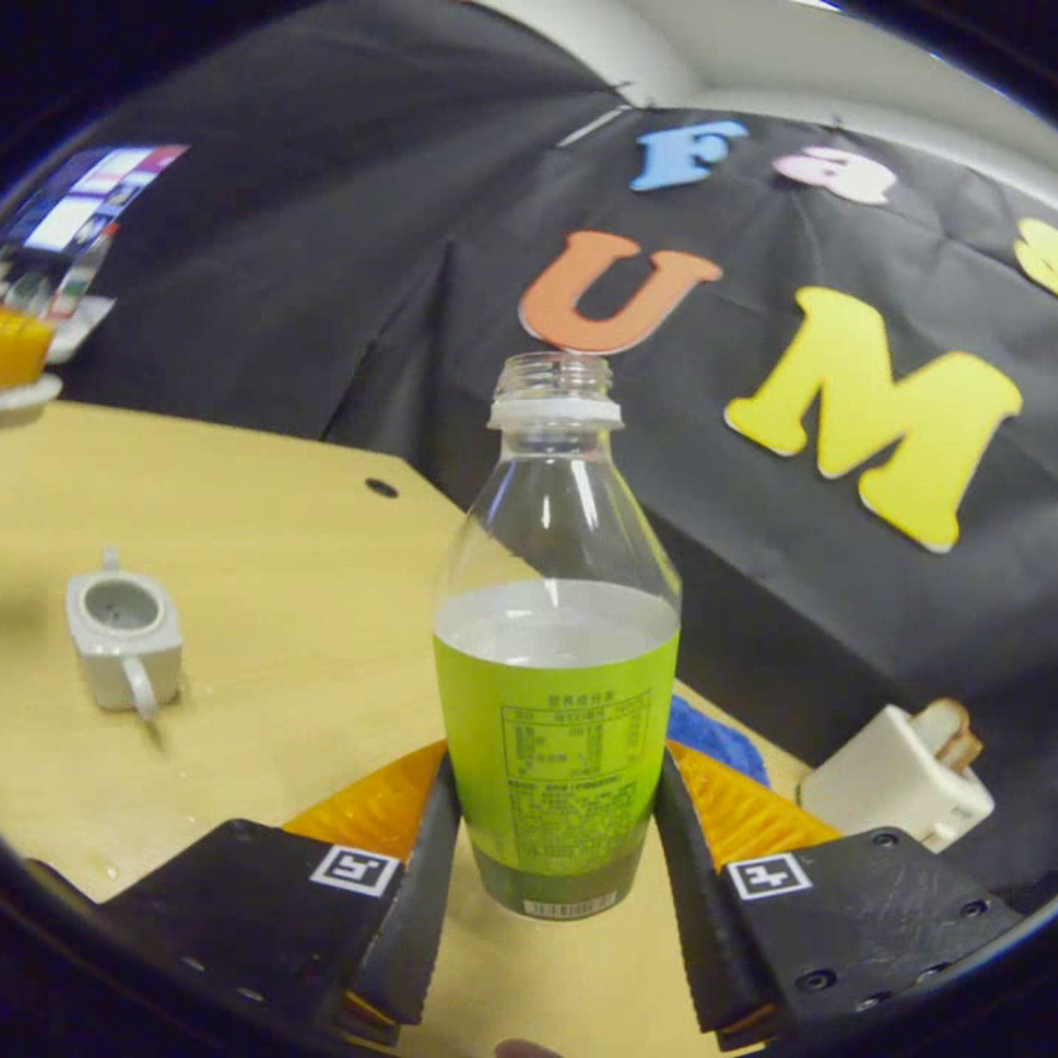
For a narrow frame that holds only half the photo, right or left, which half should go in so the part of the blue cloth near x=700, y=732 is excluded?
left
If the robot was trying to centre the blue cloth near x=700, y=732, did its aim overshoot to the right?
no
